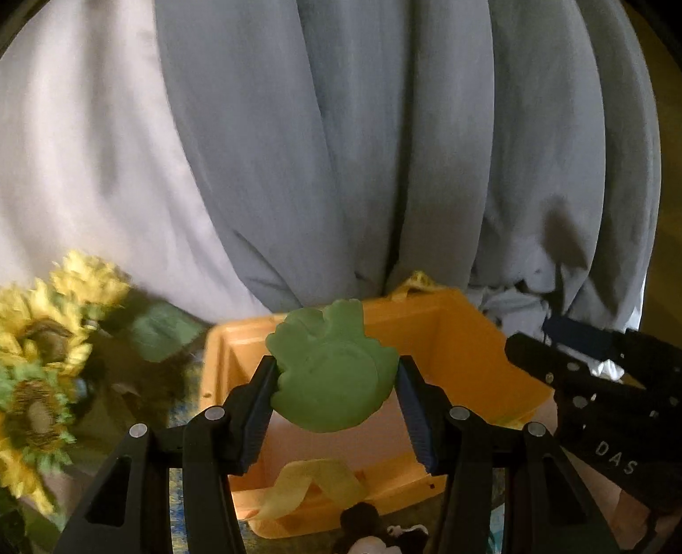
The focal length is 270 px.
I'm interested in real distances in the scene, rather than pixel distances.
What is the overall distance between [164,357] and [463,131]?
1.198 feet

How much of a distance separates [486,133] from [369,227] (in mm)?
168

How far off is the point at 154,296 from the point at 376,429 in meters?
0.305

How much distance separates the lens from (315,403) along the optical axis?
0.313ft

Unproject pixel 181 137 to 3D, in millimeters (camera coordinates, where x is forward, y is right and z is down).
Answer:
(233, -173, -156)

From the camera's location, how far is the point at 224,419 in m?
0.068

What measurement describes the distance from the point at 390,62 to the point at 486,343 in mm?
299

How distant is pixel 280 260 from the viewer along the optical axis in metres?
0.274

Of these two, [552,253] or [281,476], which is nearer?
[281,476]

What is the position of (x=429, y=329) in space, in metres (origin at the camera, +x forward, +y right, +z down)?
(0.326, 0.112, 0.065)

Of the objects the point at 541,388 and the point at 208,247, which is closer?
the point at 541,388

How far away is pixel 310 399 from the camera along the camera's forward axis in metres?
0.095

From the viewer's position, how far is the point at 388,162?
25.4 centimetres

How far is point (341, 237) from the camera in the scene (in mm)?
274

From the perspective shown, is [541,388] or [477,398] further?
[477,398]

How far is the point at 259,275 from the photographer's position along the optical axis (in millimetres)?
349

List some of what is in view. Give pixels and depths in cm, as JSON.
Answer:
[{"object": "flat green soft toy", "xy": [331, 371], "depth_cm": 9.8}]

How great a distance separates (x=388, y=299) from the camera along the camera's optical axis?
12.10 inches
